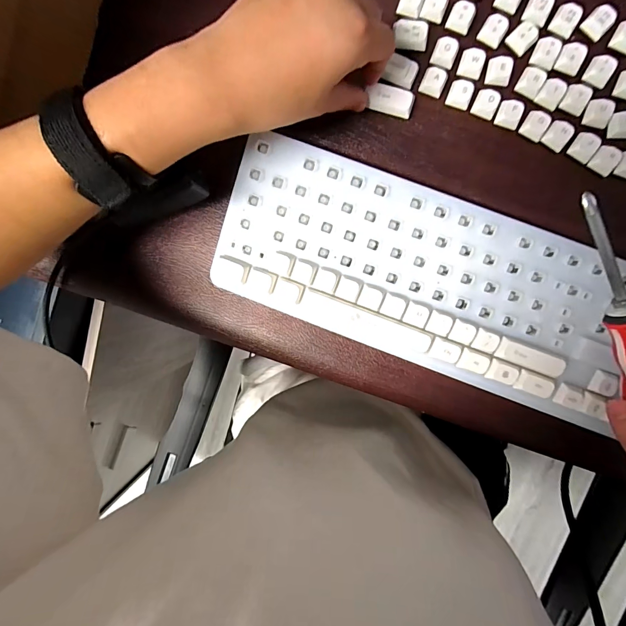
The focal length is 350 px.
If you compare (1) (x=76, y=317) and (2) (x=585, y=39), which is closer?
(2) (x=585, y=39)

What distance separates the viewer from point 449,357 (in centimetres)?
27.0

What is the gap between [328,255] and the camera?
0.900ft

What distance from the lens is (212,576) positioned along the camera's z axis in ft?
0.519

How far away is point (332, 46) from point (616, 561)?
58.7 cm

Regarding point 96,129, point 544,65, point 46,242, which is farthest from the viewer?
point 544,65

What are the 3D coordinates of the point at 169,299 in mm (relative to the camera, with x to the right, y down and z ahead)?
(-127, -11, 309)

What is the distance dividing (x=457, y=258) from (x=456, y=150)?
0.088 meters

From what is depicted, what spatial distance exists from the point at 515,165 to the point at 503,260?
78 millimetres

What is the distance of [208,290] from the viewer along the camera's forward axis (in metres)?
0.305

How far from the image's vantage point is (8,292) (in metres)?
0.433

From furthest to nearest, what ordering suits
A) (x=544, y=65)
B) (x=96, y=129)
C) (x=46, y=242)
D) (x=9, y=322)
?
1. (x=9, y=322)
2. (x=544, y=65)
3. (x=46, y=242)
4. (x=96, y=129)

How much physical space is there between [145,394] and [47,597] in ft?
2.183

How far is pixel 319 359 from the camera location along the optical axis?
0.303 m

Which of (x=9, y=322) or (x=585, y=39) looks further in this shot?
(x=9, y=322)

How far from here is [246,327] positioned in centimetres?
30.5

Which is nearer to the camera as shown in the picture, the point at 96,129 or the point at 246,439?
the point at 96,129

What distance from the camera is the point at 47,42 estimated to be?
0.253 m

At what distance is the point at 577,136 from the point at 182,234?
32.1cm

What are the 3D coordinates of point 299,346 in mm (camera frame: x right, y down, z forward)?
(-11, 29, 304)

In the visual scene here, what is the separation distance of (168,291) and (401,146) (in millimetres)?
231

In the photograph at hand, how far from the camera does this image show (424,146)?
0.914 ft

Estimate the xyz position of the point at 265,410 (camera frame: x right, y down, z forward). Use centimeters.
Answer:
(-4.5, 9.4, 33.7)
